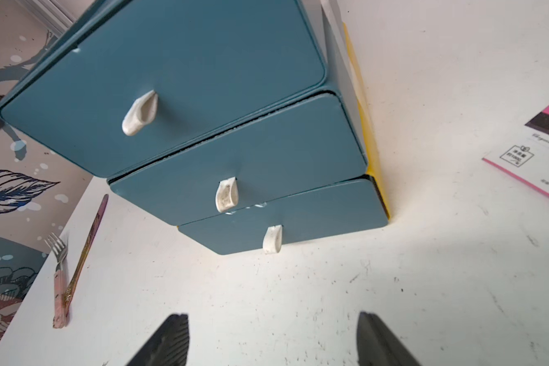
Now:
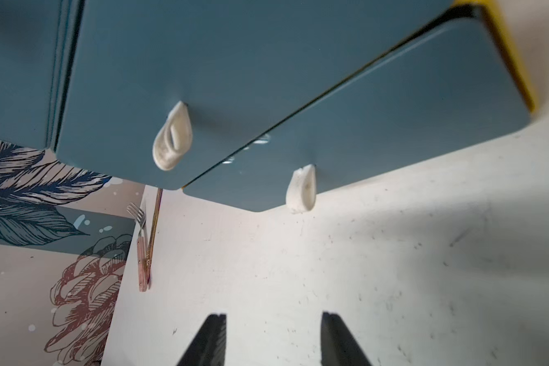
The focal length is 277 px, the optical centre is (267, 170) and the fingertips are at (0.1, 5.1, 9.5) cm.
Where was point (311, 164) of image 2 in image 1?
[280, 225]
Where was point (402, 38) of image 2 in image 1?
[339, 180]
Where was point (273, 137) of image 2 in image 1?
[268, 205]
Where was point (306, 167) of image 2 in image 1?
[277, 226]
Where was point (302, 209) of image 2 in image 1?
[274, 251]
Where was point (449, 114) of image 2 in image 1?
[356, 212]
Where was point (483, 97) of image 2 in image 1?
[371, 208]
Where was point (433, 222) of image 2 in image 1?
[343, 269]
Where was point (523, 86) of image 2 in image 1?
[386, 207]
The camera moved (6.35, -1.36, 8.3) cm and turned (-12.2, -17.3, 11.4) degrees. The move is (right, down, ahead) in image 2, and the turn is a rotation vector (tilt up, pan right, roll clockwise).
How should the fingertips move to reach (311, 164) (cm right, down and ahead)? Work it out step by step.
In image 1: (280, 225)
Lens distortion: small
Without the rotation = (280, 225) rotated by (12.2, 17.3, -11.4) degrees = (372, 154)
Disparity in x = 372 − 311 = 61 px
Pixels from centre = 372 − 267 = 105 px
Depth = (focal length × move right − pixels from centre × move ahead) ÷ disparity = (277 × 6.35 − 105 × 8.3) ÷ 61 = (1758.95 − 871.5) ÷ 61 = 887.45 ÷ 61 = 14.5 cm
Right of the camera = (x − centre x) × depth ÷ focal length = (311 − 267) × 14.5 ÷ 277 = 2.3 cm
Down from the camera = (y − centre y) × depth ÷ focal length = (164 − 170) × 14.5 ÷ 277 = -0.3 cm
Offset = (right, down, depth) − fingertips = (2.3, -0.3, 14.5) − (0.1, 5.1, 9.5) = (2.2, -5.4, 5.0) cm
If I closed now, would that point be between the fingertips? no
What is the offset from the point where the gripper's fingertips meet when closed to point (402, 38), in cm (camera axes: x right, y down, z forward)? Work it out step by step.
In image 1: (339, 180)
Lens distortion: small, but non-square pixels can throw off triangulation
Depth by eye ≈ 7.8 cm
Right of the camera ≈ 3.8 cm
Down from the camera ≈ -3.5 cm
Offset = (right, down, depth) − fingertips = (3.8, -3.5, 7.8) − (0.1, 5.1, 9.5) = (3.7, -8.6, -1.7) cm
If I closed now, would that point be between the fingertips? no
